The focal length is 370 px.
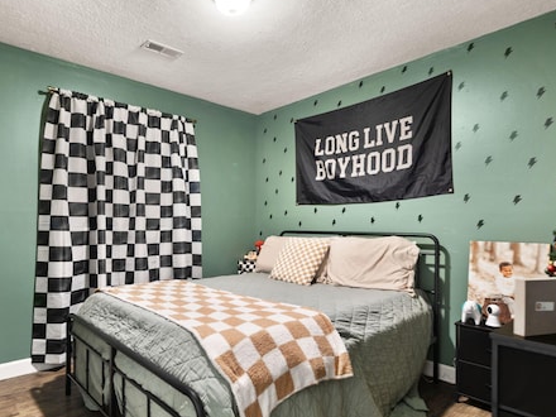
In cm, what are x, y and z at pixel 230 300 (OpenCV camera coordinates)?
(-29, 55, 214)

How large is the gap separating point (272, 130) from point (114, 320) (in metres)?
2.86

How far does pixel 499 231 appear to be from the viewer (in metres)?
2.62

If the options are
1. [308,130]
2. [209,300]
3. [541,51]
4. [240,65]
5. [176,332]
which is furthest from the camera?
[308,130]

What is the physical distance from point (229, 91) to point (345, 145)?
1231 millimetres

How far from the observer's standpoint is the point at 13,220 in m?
2.56

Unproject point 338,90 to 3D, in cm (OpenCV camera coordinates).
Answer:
(54, -109, 358)

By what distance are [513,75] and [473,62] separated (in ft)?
0.93

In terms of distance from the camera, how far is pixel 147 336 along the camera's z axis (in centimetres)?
162

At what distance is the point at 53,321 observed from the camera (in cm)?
258

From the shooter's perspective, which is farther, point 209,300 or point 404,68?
point 404,68

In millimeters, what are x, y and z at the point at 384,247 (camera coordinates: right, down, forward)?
(770, 290, 2784)

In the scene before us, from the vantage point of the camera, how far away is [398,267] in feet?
8.78

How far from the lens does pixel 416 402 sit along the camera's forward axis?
7.40 feet

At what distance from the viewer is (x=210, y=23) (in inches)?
94.9

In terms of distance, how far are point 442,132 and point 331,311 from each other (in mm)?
1706

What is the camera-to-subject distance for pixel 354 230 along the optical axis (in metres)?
3.41

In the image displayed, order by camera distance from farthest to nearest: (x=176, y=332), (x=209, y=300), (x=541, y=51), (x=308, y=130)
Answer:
(x=308, y=130), (x=541, y=51), (x=209, y=300), (x=176, y=332)

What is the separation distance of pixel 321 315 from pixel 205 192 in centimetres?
234

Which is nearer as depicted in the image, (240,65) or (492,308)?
(492,308)

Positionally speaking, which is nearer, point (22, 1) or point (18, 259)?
point (22, 1)

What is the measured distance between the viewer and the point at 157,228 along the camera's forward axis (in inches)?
131

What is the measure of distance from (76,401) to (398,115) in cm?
314
